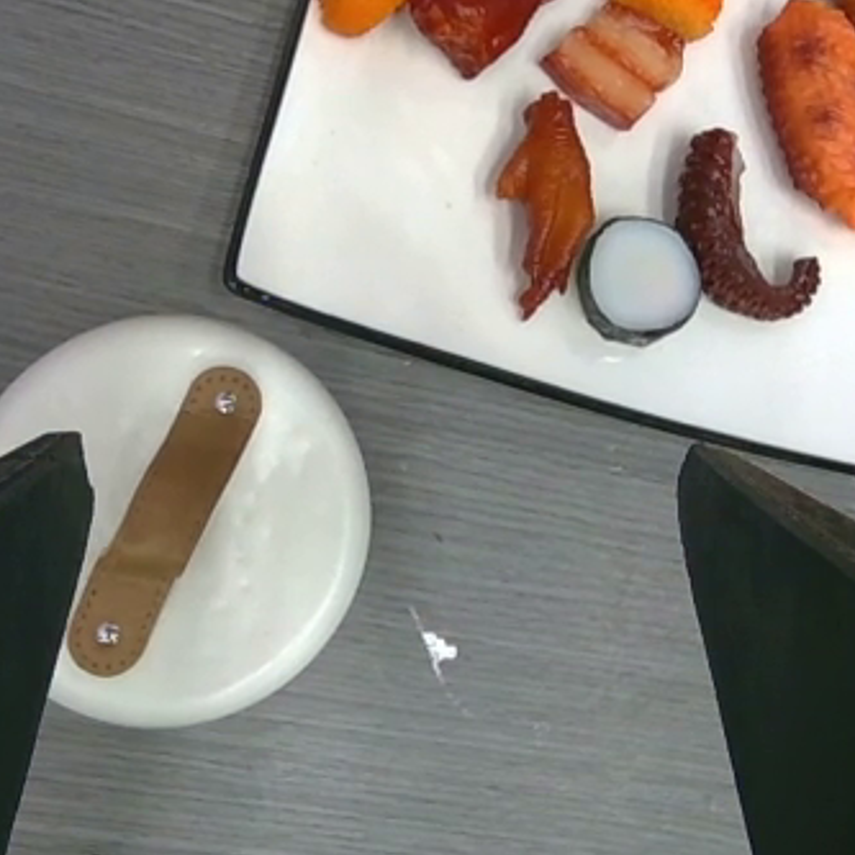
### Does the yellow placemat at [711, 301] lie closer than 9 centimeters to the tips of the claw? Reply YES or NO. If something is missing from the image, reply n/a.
n/a

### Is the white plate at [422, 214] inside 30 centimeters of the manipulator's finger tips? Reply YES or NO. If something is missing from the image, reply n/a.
YES

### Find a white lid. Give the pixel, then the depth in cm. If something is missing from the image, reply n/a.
[268, 548], 25.9 centimeters

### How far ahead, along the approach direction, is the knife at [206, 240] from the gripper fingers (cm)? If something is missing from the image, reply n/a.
n/a

